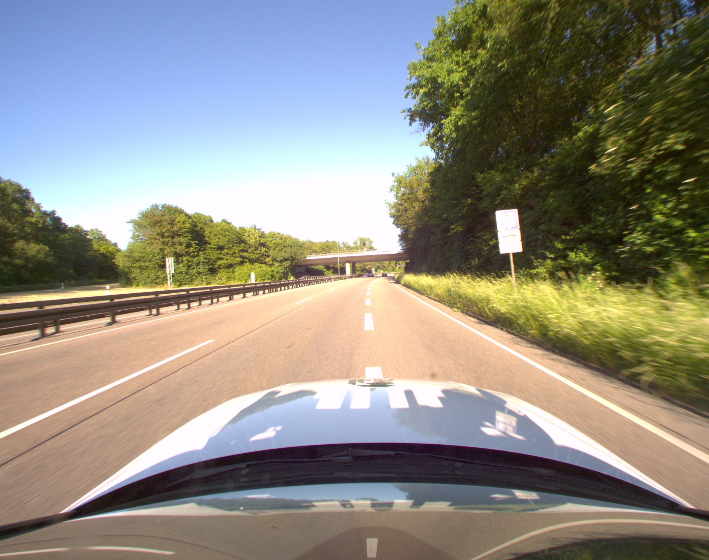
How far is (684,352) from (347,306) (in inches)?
418

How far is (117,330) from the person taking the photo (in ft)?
26.3

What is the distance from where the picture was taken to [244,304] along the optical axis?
562 inches

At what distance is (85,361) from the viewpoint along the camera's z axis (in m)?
5.31

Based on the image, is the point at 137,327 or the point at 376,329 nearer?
the point at 376,329

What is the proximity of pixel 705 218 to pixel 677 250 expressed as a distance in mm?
763

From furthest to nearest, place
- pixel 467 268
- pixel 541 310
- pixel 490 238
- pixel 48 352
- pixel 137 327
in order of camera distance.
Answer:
1. pixel 467 268
2. pixel 490 238
3. pixel 137 327
4. pixel 48 352
5. pixel 541 310

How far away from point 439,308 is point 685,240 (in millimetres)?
7272

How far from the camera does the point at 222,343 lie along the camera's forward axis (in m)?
6.35

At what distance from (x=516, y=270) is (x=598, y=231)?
17.0ft

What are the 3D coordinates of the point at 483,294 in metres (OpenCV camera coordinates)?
(3.78, 0.42, 8.02)

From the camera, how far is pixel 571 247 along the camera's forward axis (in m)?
9.56

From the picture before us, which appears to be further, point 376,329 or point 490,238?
point 490,238

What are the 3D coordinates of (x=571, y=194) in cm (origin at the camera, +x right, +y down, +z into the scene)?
(794, -308, 978)

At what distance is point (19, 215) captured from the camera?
5606cm

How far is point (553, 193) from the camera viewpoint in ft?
30.0

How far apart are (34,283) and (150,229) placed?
66.0 feet

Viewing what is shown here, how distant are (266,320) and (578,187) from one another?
1167 centimetres

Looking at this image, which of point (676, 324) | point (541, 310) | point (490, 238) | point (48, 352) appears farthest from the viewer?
point (490, 238)

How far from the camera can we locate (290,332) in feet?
24.3

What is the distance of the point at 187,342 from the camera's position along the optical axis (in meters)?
6.58

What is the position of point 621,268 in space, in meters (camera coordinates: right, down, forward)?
(7.45, -0.32, 7.46)

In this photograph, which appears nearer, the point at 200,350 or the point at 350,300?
the point at 200,350
